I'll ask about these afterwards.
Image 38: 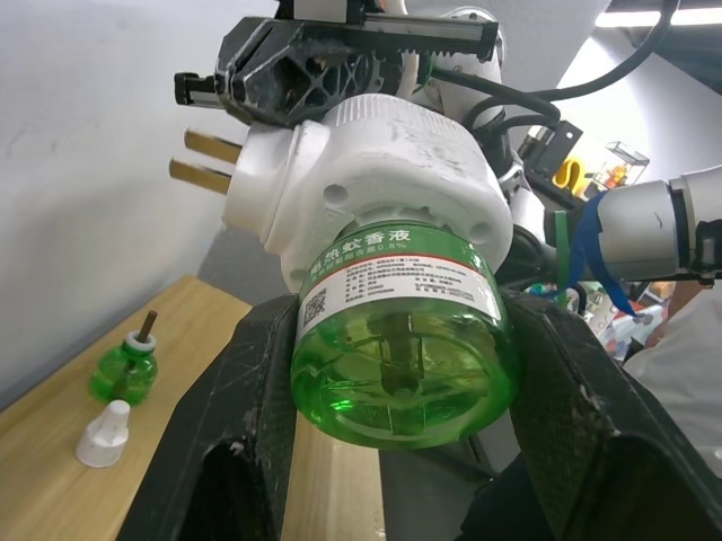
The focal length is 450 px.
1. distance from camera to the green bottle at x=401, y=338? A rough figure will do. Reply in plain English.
It's about 7 centimeters away.
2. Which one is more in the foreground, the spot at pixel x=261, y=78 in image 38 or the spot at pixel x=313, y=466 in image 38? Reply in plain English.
The spot at pixel x=261, y=78 in image 38 is closest.
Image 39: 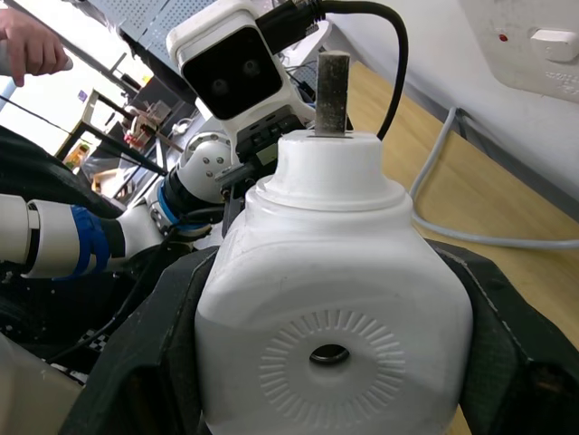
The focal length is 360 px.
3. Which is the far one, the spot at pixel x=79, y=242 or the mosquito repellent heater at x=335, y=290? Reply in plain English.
My answer is the spot at pixel x=79, y=242.
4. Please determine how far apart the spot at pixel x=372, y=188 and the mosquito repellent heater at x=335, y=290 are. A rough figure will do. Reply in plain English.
About 2 centimeters.
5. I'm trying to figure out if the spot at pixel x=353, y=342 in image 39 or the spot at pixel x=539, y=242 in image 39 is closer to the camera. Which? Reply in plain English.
The spot at pixel x=353, y=342 in image 39 is nearer the lens.
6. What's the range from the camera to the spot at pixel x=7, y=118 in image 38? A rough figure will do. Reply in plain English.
It's about 21 centimeters away.
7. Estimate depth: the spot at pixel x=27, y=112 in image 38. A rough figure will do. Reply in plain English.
Around 22 centimeters.
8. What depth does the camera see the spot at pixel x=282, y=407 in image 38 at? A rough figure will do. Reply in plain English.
That's 7 centimeters.
